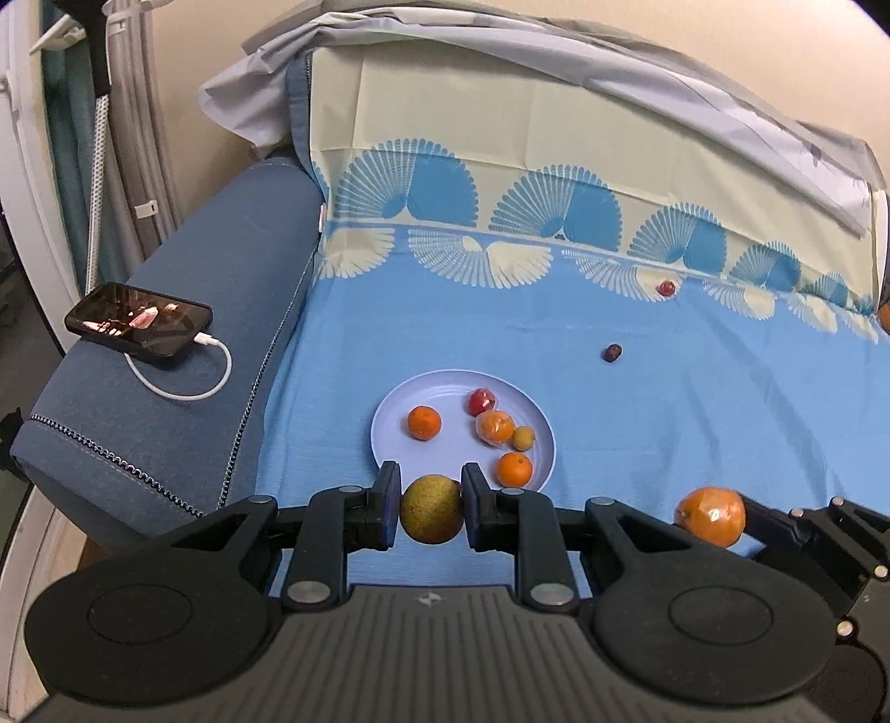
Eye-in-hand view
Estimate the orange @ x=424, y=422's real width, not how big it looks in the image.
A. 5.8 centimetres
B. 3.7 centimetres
B
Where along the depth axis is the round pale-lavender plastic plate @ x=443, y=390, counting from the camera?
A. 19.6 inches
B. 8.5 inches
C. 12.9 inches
A
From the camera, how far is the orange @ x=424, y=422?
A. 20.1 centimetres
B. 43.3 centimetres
B
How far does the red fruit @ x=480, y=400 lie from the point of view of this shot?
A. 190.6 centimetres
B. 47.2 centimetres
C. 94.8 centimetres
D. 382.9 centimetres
B
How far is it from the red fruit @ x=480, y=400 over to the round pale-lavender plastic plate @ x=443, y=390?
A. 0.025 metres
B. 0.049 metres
B
